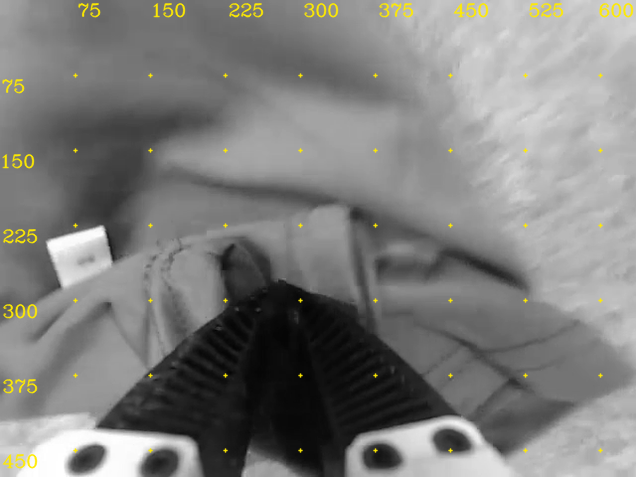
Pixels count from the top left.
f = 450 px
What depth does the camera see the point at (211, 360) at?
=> About 10 centimetres.
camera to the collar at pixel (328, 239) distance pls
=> About 13 centimetres.
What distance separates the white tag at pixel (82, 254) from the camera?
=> About 14 centimetres.
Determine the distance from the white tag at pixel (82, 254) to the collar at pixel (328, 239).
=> About 7 centimetres.
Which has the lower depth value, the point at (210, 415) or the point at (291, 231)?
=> The point at (210, 415).
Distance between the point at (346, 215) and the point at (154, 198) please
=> About 6 centimetres.
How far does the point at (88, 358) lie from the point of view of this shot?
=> About 14 centimetres.
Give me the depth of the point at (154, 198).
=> About 13 centimetres.
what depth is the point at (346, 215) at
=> About 13 centimetres.
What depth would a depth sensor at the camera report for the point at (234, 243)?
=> About 13 centimetres.
